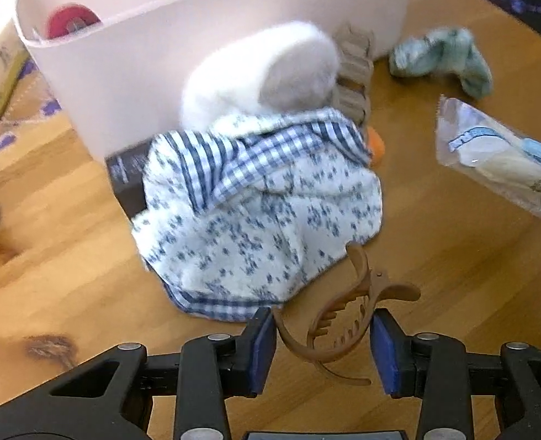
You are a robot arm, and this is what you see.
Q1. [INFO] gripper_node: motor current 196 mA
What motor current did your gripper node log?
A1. The logged motor current was 196 mA.

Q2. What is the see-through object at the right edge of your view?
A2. A clear plastic packet

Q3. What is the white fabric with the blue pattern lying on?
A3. The patterned fabric is lying on the table.

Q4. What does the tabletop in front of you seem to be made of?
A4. Wood

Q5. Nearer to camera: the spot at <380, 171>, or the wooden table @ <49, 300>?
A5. wooden table @ <49, 300>

